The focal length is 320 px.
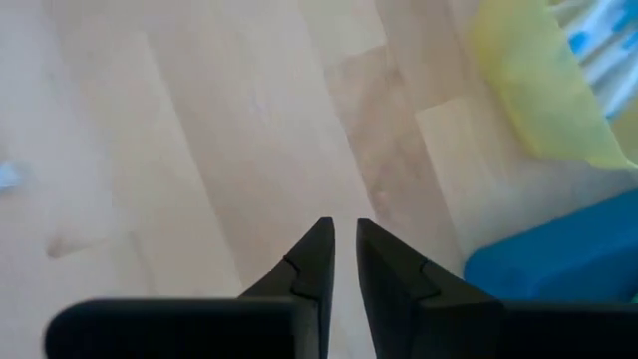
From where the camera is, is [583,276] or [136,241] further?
[583,276]

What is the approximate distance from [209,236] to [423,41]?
0.608 ft

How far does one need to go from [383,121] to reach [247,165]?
0.298ft

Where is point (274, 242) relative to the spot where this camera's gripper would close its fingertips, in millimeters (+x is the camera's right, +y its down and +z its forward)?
(-37, 21, 91)

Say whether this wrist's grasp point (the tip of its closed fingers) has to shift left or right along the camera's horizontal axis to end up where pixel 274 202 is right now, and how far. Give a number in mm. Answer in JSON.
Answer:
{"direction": "left", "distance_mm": 37}

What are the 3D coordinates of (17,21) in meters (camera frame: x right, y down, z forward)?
(-0.169, -0.089, 0.181)

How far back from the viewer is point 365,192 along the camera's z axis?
208 mm

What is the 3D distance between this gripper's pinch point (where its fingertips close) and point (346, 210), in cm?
9.8

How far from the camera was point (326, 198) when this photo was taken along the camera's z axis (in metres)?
0.205

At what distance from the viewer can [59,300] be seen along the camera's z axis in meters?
0.184

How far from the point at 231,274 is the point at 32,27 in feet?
0.596

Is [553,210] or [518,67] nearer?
[518,67]

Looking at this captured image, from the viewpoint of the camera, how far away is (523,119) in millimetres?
202

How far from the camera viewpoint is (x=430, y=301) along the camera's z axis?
2.28 inches

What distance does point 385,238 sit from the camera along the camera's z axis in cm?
8.8

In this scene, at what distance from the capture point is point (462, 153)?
217mm

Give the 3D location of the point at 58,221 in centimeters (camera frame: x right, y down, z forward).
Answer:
(-14.8, 2.5, 18.4)

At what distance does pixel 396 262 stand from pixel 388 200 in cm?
13.9

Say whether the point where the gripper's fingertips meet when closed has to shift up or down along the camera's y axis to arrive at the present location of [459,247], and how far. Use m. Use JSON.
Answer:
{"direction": "down", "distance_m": 0.028}

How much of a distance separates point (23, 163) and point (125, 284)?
89 mm

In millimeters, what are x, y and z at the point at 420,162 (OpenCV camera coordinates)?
(68, -11, 213)

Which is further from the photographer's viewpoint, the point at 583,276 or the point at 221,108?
the point at 583,276

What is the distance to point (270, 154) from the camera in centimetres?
20.0

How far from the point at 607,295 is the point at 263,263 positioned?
0.794ft

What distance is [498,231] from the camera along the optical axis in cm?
22.0
